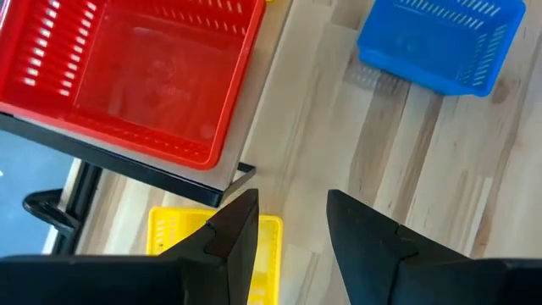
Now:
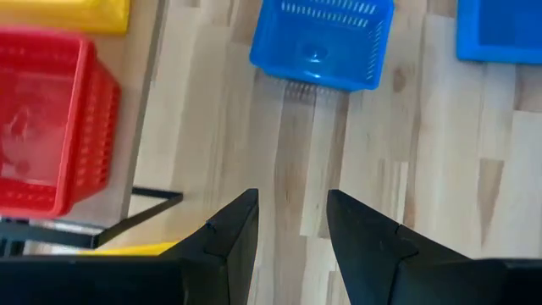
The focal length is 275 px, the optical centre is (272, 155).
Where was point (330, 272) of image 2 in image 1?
hidden
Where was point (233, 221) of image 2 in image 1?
on the gripper
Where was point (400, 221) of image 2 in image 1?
[472, 237]
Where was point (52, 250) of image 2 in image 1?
[122, 197]
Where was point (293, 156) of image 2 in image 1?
[373, 150]
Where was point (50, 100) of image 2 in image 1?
[178, 50]
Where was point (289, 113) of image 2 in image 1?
[377, 106]
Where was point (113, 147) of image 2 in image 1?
[235, 109]
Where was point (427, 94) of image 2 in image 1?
[528, 111]
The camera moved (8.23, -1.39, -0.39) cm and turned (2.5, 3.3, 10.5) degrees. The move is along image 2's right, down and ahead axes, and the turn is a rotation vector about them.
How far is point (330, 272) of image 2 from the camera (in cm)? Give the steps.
Match in image 1: hidden, so can't triangulate
Estimated depth ≈ 36.0 cm
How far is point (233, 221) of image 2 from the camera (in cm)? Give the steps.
Match in image 1: it moves with the camera, so can't triangulate
Estimated depth ≈ 7.6 cm
